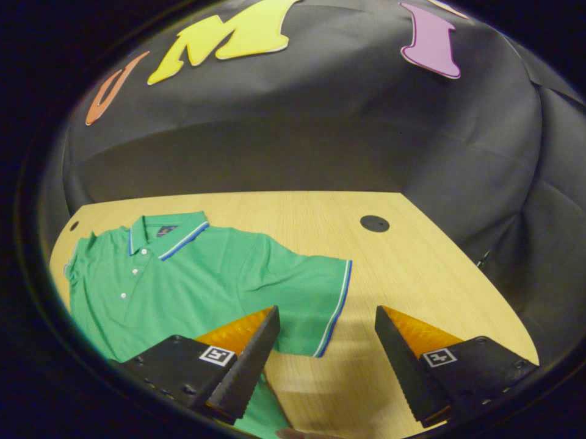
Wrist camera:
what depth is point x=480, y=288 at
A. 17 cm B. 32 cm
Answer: A.
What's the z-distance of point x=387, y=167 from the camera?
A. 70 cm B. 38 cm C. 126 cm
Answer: B.
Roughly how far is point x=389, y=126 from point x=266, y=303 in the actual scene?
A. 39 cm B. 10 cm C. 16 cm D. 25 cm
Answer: A.
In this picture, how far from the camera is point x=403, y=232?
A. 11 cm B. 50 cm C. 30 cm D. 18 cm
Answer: C.
